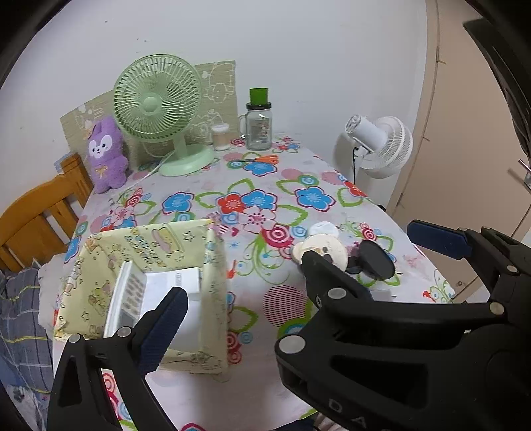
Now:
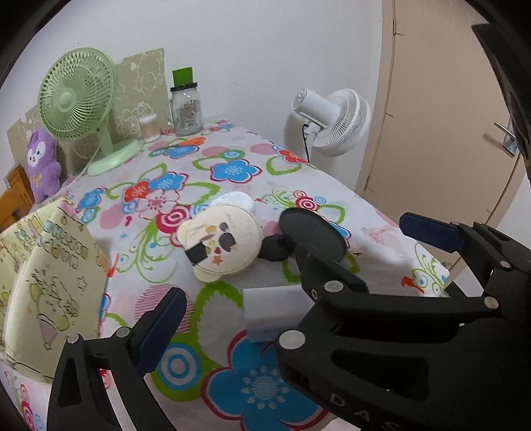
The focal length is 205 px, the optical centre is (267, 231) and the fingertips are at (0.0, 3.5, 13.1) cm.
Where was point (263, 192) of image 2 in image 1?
[340, 221]
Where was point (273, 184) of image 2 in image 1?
[345, 214]
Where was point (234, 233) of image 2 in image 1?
[331, 254]
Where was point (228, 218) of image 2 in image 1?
[327, 243]
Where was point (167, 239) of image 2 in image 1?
[276, 252]
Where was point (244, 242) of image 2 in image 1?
[338, 261]
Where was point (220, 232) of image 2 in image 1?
[323, 253]
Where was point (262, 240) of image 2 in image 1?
[347, 260]
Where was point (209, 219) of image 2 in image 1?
[315, 243]
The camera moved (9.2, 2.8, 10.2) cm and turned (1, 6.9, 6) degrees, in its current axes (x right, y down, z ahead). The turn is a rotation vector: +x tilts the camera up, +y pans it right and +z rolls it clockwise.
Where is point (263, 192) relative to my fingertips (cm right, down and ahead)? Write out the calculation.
In image 1: (340, 221)
Lens distortion: too large to triangulate
Estimated depth ≈ 26.8 cm
Right of the camera = (x − centre x) × depth ÷ focal length = (263 − 267) × 26.8 ÷ 205 = -0.5 cm
Down from the camera = (y − centre y) × depth ÷ focal length = (192 − 231) × 26.8 ÷ 205 = -5.1 cm
From the fingertips = (right, down, depth) − fingertips = (-0.5, -5.1, 26.8) − (0.0, 3.5, 13.1) = (-0.5, -8.6, 13.7) cm
Would the fingertips close on that exact spot? no
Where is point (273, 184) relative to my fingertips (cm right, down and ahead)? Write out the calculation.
In image 1: (345, 214)
Lens distortion: too large to triangulate
Estimated depth ≈ 28.3 cm
Right of the camera ≈ 0.8 cm
Down from the camera ≈ -6.7 cm
From the fingertips = (right, down, depth) − fingertips = (0.8, -6.7, 28.3) − (0.0, 3.5, 13.1) = (0.8, -10.2, 15.2) cm
Would the fingertips close on that exact spot? no
